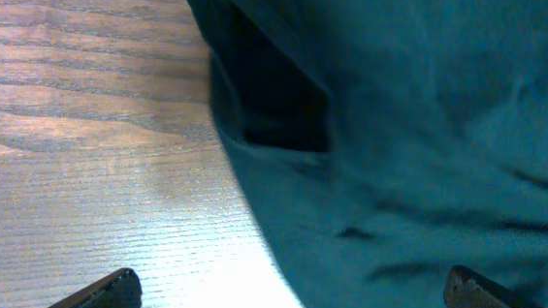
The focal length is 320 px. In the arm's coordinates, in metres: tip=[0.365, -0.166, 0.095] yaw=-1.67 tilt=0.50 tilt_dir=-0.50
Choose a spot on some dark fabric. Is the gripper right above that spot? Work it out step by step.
Dark fabric: at (403, 104)
Spot straight below the gripper: (250, 225)
Gap right in the picture ≈ 0.103 m
Gap up in the picture ≈ 0.080 m
Picture right, in the arm's axes = (cos(yaw), sin(yaw)) = (cos(-1.67), sin(-1.67)) = (-0.099, -0.995)
Picture up, in the arm's axes = (-sin(yaw), cos(yaw)) = (0.995, -0.099)
Move = gap right × picture right + gap up × picture up = 0.103 × (-0.099, -0.995) + 0.080 × (0.995, -0.099) = (0.069, -0.110) m
Target = tip + move = (0.365, -0.166) + (0.069, -0.110) = (0.434, -0.276) m
Length of the move = √(0.069² + (-0.110)²) = 0.130 m
Lined up (within 0.02 m)? 0.130 ≥ 0.02, so no
